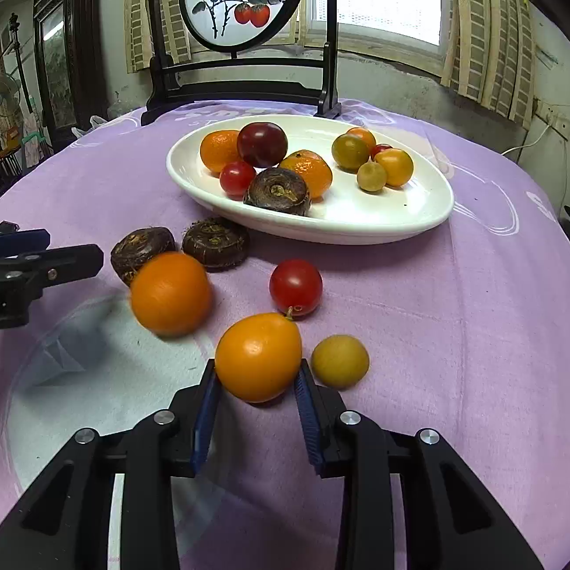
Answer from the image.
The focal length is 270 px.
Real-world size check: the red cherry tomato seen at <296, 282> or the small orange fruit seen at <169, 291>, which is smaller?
The red cherry tomato.

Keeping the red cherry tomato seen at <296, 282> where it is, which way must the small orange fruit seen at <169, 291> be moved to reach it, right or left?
Right.

